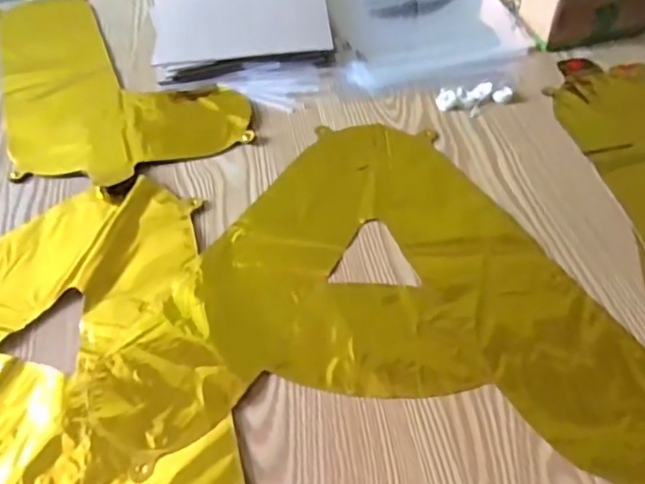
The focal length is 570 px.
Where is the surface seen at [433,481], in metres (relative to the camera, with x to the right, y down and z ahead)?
(0.070, 0.151, 0.367)

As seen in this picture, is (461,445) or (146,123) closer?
(461,445)

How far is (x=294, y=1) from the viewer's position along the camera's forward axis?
2.360ft

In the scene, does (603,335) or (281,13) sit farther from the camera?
(281,13)

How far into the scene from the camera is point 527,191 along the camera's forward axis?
1.700ft

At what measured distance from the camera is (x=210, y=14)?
70.9 cm

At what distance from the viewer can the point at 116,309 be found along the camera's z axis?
0.452 m

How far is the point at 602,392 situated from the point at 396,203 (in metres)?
0.218

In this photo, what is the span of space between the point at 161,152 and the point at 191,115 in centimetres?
6.4

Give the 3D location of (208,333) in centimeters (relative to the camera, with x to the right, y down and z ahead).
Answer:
(-8.8, 7.0, 43.8)

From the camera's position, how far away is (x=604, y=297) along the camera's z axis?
1.462 feet

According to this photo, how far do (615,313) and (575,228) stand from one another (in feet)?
0.278

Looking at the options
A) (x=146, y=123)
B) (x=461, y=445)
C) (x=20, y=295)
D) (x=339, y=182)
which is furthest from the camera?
(x=146, y=123)

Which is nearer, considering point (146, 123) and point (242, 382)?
point (242, 382)

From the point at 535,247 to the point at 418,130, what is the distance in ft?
0.564

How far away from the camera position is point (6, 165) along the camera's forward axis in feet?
1.885

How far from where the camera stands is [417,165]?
53.9 centimetres

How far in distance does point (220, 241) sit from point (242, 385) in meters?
0.141

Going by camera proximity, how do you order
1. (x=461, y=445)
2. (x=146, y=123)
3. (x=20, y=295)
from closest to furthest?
(x=461, y=445) → (x=20, y=295) → (x=146, y=123)

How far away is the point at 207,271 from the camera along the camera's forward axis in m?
0.477

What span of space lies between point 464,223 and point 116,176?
0.333 meters

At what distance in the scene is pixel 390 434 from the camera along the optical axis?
1.267ft

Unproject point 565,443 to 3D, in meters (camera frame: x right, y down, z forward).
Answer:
(0.158, 0.130, 0.379)
